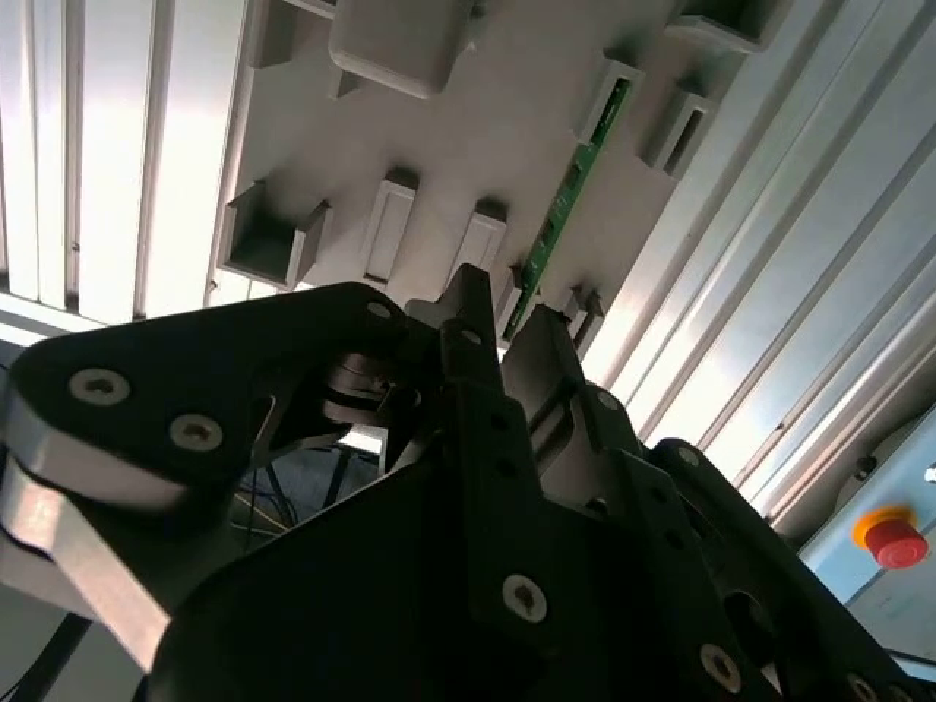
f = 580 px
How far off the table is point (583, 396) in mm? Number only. 189
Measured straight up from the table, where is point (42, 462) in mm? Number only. 240
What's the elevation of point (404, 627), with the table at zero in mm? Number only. 251
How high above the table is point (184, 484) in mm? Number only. 242
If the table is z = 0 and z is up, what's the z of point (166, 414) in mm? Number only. 233
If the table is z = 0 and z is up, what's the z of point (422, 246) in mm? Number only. 0
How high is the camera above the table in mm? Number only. 290
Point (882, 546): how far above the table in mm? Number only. 60
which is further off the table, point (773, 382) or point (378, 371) point (378, 371)
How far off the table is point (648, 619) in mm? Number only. 245
